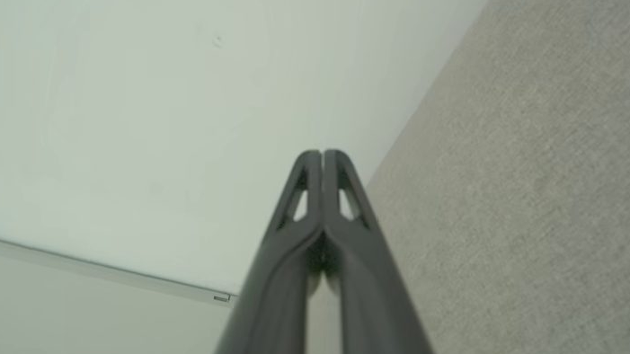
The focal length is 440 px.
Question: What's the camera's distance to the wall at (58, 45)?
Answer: 64.1 centimetres.

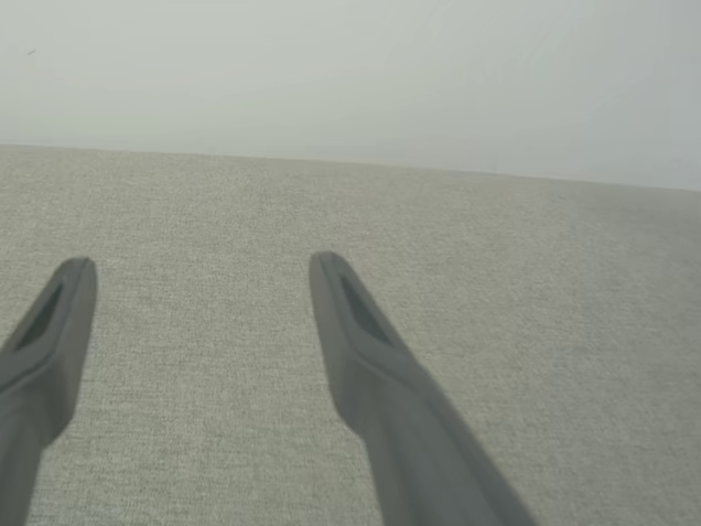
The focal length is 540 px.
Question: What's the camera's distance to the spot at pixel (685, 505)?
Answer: 27.0 centimetres.

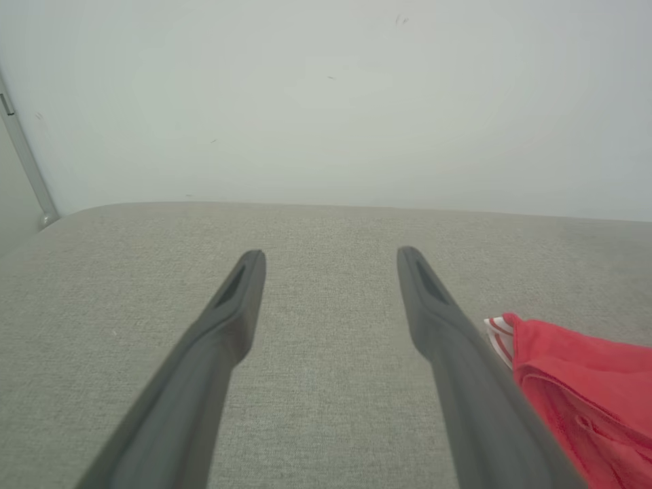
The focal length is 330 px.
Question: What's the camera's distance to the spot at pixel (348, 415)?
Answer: 22.3 centimetres.

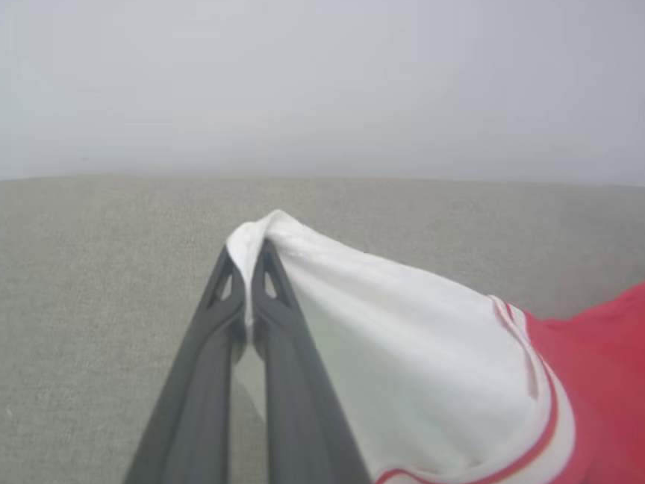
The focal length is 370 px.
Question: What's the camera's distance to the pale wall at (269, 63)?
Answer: 48.4 centimetres.

